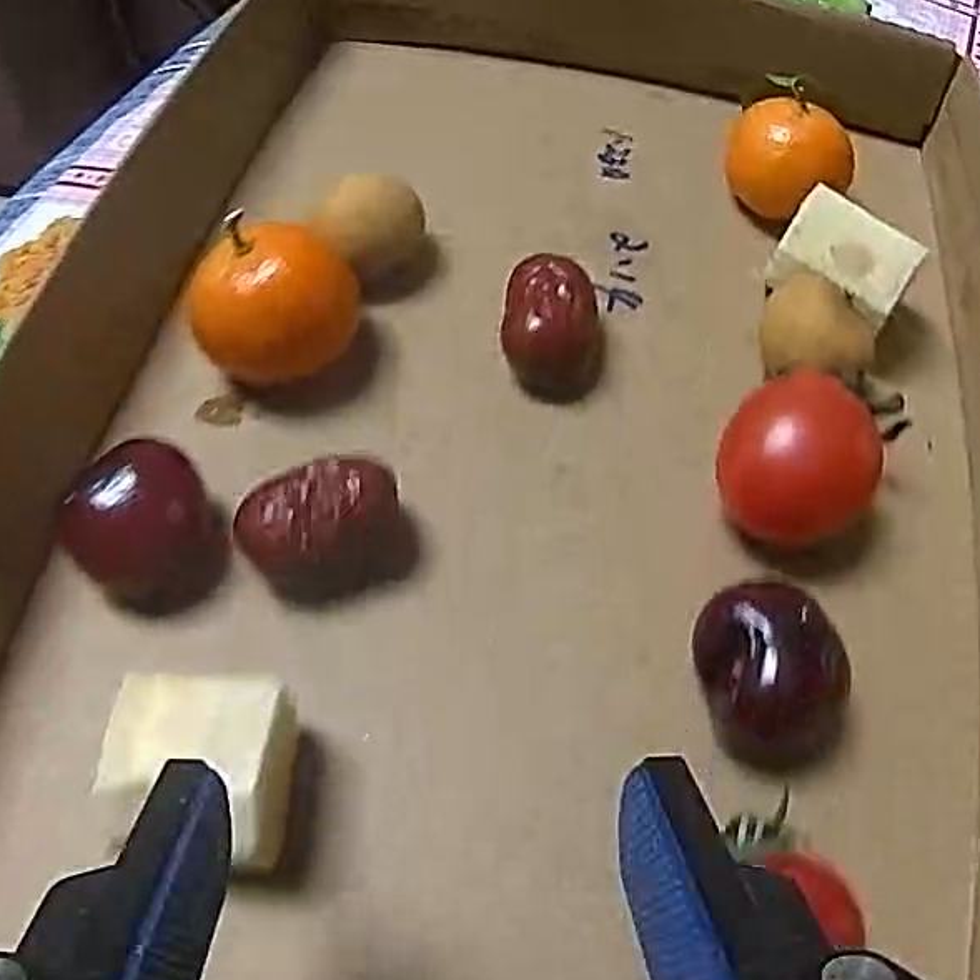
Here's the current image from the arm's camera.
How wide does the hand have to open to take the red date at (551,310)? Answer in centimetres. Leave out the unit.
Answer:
2
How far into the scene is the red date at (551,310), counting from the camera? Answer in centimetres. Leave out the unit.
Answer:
21
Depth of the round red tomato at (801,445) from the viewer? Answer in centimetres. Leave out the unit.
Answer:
18
